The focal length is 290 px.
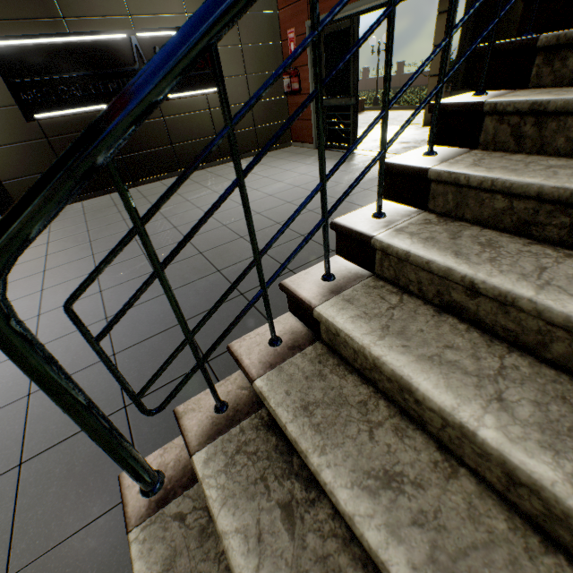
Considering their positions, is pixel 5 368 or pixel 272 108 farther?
pixel 272 108

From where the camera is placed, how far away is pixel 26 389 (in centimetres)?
183

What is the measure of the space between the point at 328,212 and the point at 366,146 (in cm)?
619

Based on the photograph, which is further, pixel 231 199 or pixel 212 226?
pixel 231 199

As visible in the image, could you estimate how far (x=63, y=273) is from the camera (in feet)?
10.2

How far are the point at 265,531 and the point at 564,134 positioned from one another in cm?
157

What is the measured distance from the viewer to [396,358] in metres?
0.82

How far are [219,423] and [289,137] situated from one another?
7.68 meters

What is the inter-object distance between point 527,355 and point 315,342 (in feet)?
2.13

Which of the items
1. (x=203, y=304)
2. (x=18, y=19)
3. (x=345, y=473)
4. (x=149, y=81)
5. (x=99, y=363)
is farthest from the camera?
(x=18, y=19)

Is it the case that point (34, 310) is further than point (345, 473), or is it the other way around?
point (34, 310)

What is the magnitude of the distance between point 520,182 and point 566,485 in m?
0.78

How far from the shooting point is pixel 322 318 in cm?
100

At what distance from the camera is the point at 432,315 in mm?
936

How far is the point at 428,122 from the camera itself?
10.1 metres

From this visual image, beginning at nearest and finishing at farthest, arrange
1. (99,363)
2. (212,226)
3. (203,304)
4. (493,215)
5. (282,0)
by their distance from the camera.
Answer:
(493,215)
(99,363)
(203,304)
(212,226)
(282,0)

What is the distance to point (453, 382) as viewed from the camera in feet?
2.41

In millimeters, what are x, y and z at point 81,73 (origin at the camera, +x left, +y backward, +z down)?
(3393, -4730, -3511)

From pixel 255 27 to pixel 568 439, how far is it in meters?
7.90

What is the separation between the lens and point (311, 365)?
1050mm

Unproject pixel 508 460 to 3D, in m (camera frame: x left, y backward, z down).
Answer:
(-0.45, -0.58, 0.35)

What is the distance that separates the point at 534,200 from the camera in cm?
86

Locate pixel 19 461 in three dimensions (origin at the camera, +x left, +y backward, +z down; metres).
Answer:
(1.35, -1.44, 0.88)
